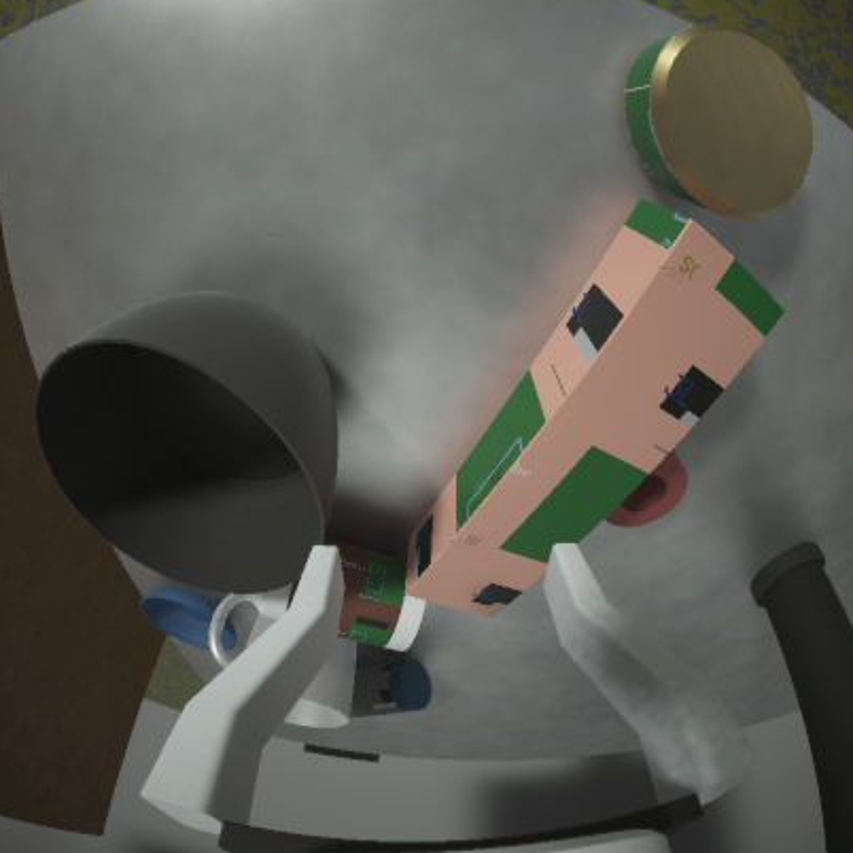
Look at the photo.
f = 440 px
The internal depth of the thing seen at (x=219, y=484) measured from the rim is 0.08m.
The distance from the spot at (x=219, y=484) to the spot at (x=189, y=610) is 0.24m.
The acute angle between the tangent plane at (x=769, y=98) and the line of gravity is 90 degrees.
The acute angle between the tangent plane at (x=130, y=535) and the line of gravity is 2 degrees.
